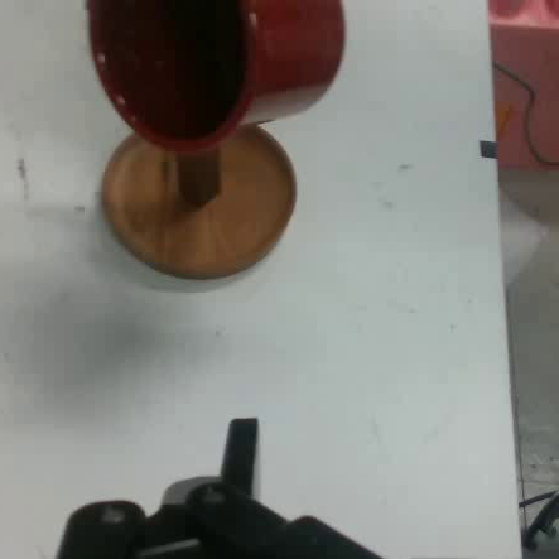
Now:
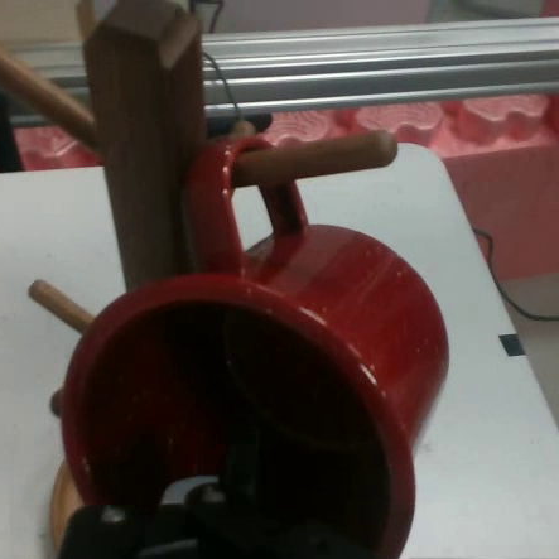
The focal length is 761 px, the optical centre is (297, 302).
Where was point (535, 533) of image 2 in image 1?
[450, 277]
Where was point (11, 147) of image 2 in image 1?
out of view
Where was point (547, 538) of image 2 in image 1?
[457, 282]
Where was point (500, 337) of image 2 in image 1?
[480, 142]
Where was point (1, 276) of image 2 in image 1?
hidden
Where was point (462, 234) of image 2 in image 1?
[480, 59]
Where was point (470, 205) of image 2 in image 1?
[550, 82]
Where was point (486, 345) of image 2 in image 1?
[466, 145]
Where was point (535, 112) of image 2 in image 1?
out of view
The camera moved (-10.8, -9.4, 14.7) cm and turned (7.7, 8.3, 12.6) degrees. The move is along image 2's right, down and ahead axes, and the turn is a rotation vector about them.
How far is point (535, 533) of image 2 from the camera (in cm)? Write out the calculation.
Same point in image 1: (450, 277)
Lens distortion: small
Corrected for the turn = (450, 277) rotated by (-7.7, -8.3, -12.6) degrees = (341, 358)
Disparity in x = 341 - 535 = -194 px
Pixels from centre = 341 - 297 = 44 px
Depth = (focal length * move right - pixels from centre * move ahead) / disparity = (761 * (-10.8) - 44 * 14.7) / (-194) = (-8218.8 - 646.8) / (-194) = -8865.6 / (-194) = 45.7 cm
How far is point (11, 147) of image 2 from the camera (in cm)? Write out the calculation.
Same point in image 1: out of view, so can't triangulate
Estimated depth ~ 72.8 cm
